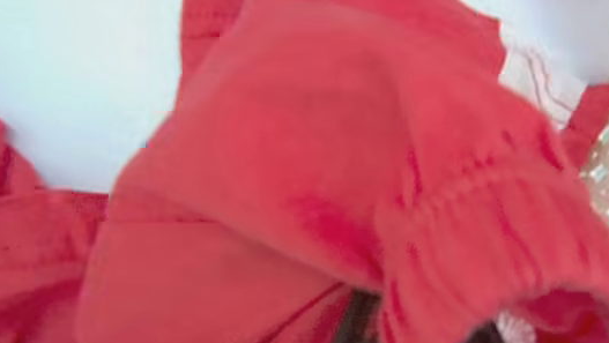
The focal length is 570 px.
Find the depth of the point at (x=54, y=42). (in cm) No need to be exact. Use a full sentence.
Along the camera's viewing axis, the point at (x=54, y=42) is 16 centimetres out.
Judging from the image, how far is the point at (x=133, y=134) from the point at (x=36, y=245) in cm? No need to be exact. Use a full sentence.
The vector from the point at (x=133, y=134) to the point at (x=36, y=245) has a length of 4 centimetres.
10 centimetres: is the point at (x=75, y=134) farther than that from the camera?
Yes
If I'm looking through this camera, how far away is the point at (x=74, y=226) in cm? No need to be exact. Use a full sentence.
The camera sees the point at (x=74, y=226) at a depth of 16 centimetres.
